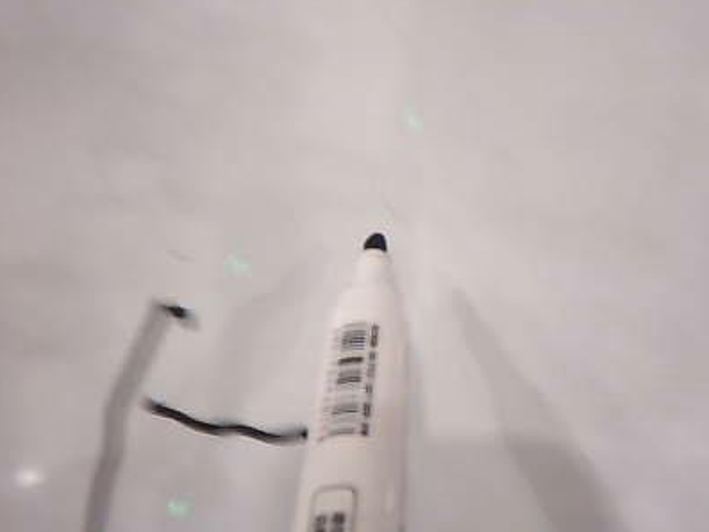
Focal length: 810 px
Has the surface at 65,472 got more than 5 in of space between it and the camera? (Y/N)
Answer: Y.
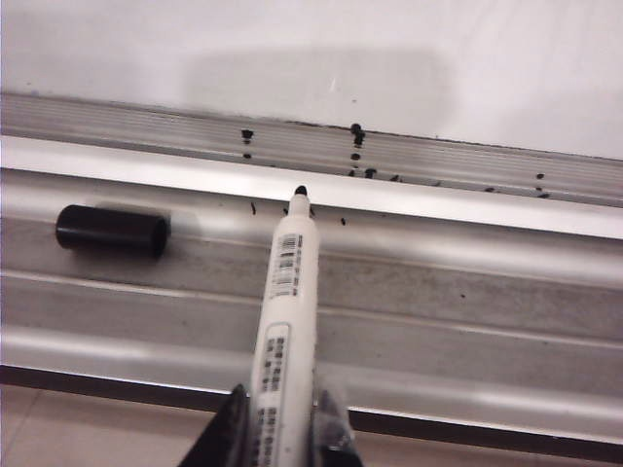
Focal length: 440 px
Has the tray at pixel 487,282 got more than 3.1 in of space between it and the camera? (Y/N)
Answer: Y.
